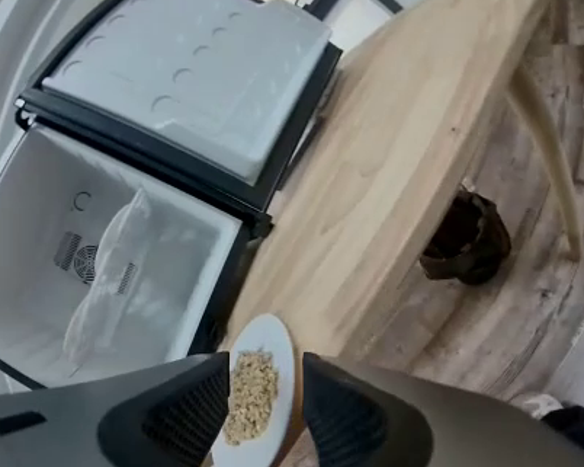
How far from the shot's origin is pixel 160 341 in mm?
433

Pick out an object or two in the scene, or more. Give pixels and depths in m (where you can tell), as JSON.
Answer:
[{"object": "dark bag", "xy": [467, 240]}, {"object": "plate", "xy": [275, 352], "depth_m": 0.160}]

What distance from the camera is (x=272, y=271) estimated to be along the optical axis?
0.28 m

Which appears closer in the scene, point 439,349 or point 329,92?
point 329,92

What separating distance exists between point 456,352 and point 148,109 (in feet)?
3.35

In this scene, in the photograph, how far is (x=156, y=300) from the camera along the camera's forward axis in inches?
17.49

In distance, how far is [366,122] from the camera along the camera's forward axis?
0.23m

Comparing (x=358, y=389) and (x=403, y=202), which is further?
(x=403, y=202)

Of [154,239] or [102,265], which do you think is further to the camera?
[154,239]

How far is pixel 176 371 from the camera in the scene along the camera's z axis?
62 mm

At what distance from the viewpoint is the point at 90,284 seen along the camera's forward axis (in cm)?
37.4

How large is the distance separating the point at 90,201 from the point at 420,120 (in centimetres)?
62.2

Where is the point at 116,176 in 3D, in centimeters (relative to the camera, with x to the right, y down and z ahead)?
(-29.5, -10.2, 30.3)

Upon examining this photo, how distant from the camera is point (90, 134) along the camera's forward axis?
22.2 centimetres

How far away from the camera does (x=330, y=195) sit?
0.23m

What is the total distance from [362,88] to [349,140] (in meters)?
0.12

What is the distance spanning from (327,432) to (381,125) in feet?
0.78

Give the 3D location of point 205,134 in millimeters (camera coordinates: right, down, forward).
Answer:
(-117, -138, 276)
